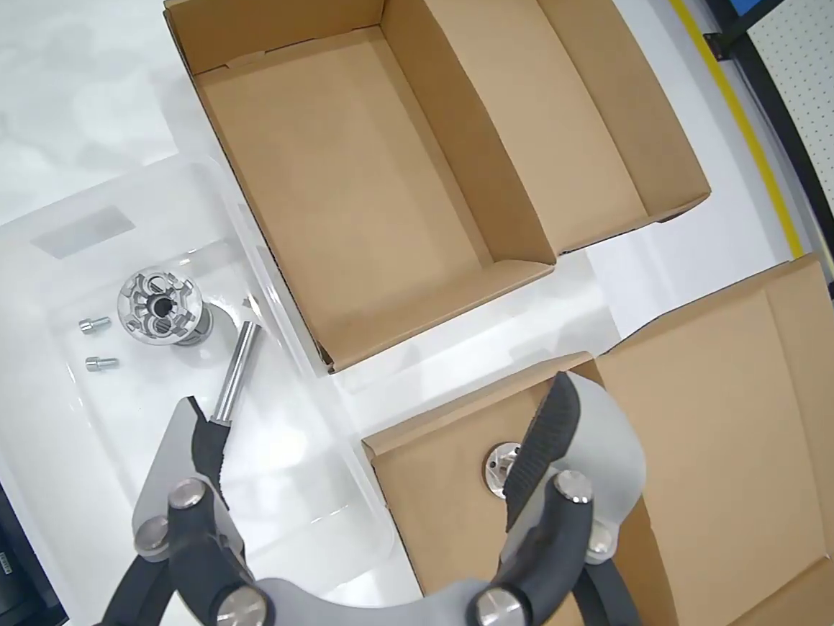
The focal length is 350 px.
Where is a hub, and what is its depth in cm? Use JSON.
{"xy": [156, 315], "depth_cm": 25.5}
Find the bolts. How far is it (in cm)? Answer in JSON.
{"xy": [93, 325], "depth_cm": 29.8}
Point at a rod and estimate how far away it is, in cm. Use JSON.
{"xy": [238, 372], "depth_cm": 31.2}
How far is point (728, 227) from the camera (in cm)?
113.1
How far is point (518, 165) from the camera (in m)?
0.29
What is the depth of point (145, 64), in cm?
32.1
